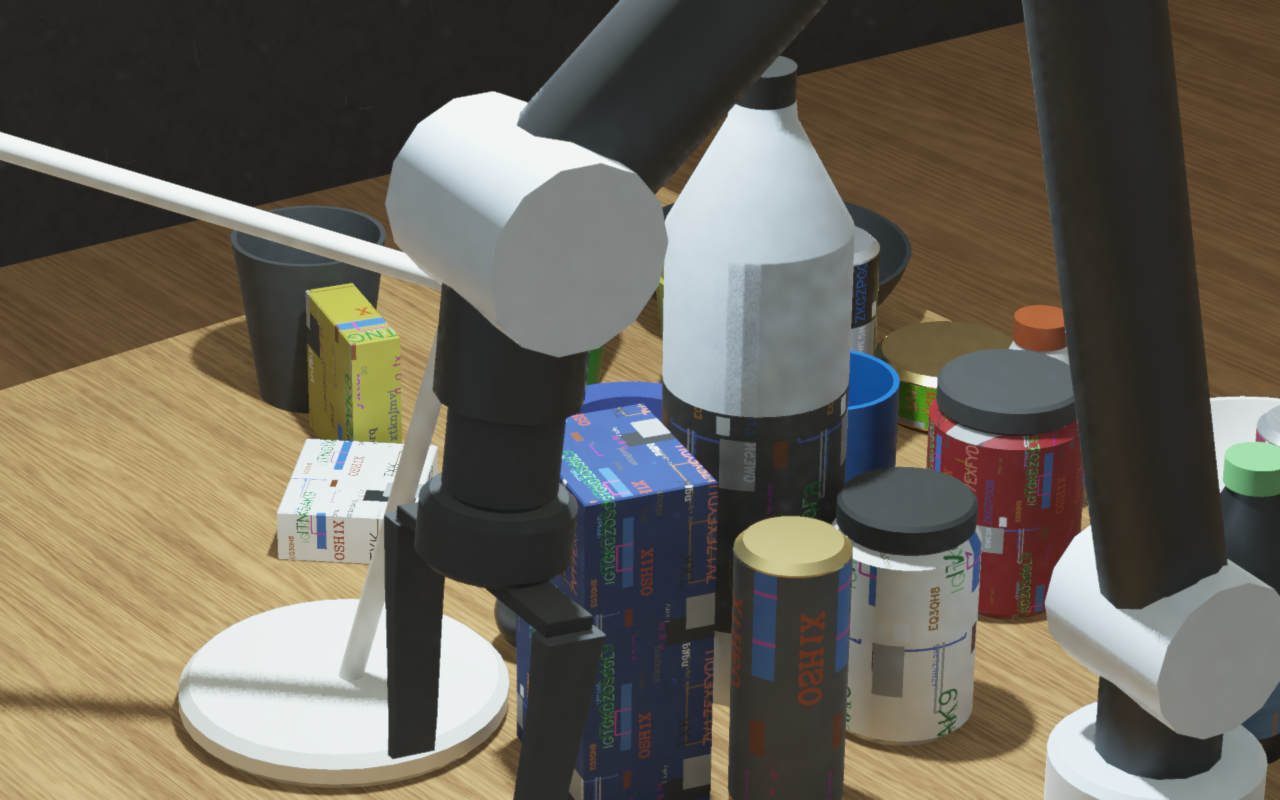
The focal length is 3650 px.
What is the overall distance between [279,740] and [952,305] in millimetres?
2795

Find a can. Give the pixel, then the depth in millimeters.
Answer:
(789, 660), 1618 millimeters

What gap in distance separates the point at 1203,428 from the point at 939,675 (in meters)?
0.213

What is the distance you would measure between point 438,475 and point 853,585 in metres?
0.331

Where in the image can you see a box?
(340, 499)

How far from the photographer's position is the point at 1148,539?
1571 millimetres

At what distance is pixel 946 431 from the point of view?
1.802m

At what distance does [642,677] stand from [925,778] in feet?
0.507

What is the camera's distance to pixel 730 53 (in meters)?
1.348

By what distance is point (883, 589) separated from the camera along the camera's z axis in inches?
66.19

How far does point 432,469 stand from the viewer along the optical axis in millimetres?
1926

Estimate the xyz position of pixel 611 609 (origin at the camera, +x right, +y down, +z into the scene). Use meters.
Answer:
(-0.013, 0.092, 1.611)

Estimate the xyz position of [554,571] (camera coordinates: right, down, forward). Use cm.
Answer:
(-3.3, 6.6, 139.9)

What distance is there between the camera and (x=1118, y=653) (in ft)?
5.251

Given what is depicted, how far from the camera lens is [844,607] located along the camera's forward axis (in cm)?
162.1

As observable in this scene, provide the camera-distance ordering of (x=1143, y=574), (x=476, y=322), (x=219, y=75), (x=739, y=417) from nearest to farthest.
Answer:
(x=476, y=322) < (x=1143, y=574) < (x=739, y=417) < (x=219, y=75)

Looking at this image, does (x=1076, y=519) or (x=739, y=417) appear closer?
(x=739, y=417)

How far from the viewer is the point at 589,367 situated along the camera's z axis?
2.049 meters
